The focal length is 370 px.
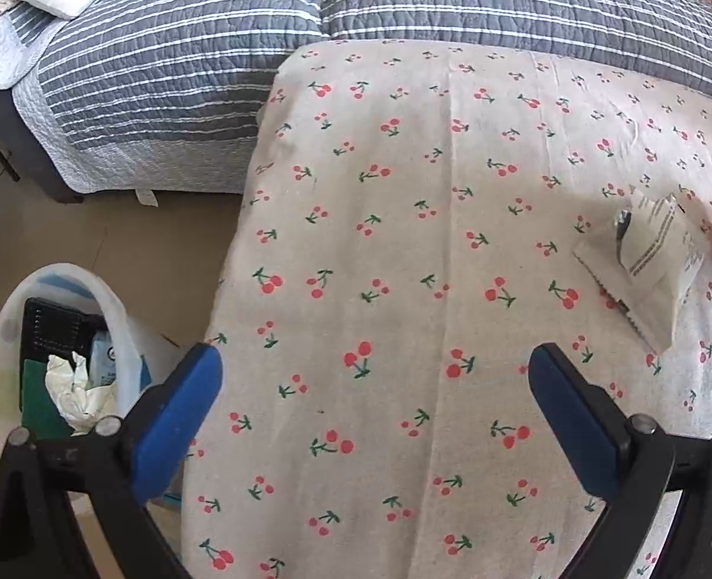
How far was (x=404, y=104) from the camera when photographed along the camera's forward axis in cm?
23.1

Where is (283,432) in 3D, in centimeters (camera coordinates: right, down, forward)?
(-3.4, 6.7, 15.9)

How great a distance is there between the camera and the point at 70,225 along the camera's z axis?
652mm

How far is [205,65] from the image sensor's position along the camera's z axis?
31.1 centimetres

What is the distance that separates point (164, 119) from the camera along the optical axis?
0.383 m

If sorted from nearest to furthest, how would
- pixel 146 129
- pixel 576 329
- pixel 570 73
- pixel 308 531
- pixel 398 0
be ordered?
1. pixel 308 531
2. pixel 576 329
3. pixel 570 73
4. pixel 398 0
5. pixel 146 129

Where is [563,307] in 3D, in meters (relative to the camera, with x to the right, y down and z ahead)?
(0.104, 0.012, 0.164)

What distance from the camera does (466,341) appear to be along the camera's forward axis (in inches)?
6.46

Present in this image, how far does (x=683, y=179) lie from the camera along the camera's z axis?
0.184 metres

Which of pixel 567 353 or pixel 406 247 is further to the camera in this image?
pixel 406 247

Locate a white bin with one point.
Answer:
[9,328]

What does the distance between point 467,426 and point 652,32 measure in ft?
1.325

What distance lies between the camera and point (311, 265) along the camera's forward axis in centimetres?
19.4

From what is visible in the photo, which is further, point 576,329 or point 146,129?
point 146,129

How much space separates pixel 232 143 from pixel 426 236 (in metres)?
0.332

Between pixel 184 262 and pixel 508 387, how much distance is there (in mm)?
555

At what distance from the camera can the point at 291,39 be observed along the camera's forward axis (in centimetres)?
28.4

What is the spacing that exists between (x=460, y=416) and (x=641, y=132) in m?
0.256
